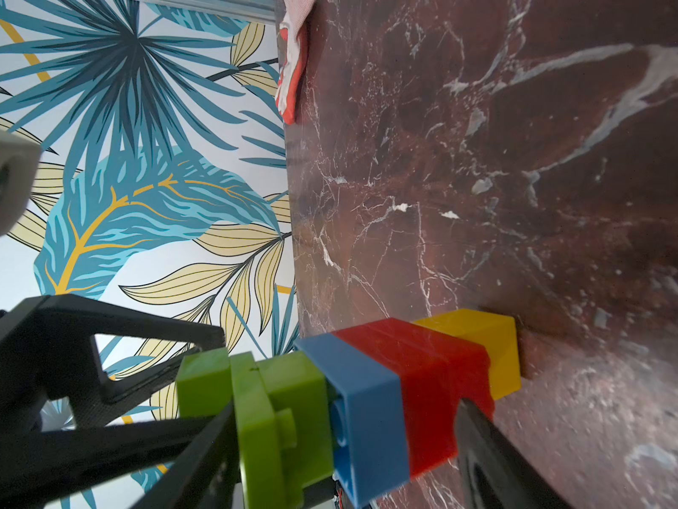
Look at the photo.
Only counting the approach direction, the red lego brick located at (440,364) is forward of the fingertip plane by 0.01m.
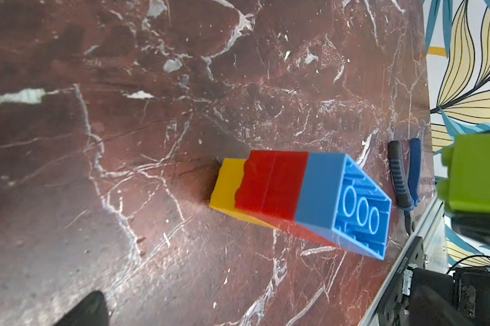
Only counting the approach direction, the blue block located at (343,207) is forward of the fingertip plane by 0.04m.
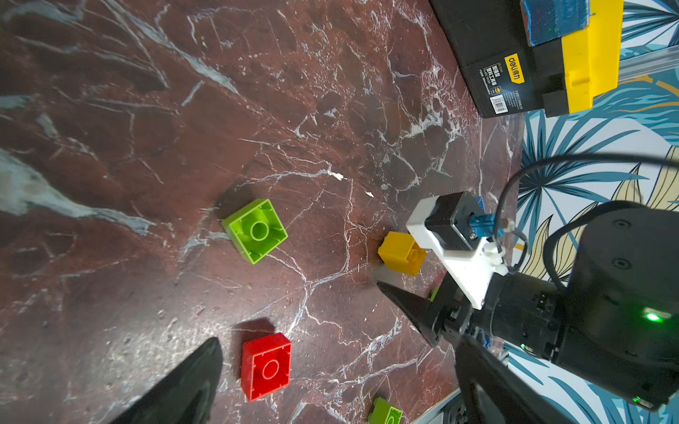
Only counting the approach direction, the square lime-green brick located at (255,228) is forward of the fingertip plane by 0.09m.
